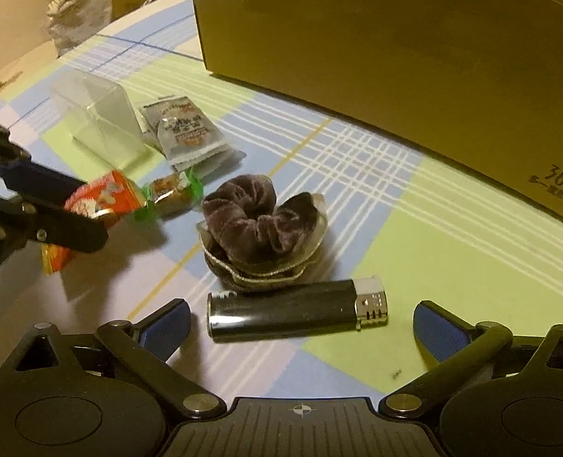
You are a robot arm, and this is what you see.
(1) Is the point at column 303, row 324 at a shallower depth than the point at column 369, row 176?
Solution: yes
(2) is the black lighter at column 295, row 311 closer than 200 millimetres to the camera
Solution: yes
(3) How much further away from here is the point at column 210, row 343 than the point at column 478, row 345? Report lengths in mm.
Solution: 77
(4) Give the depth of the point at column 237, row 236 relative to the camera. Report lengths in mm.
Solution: 144
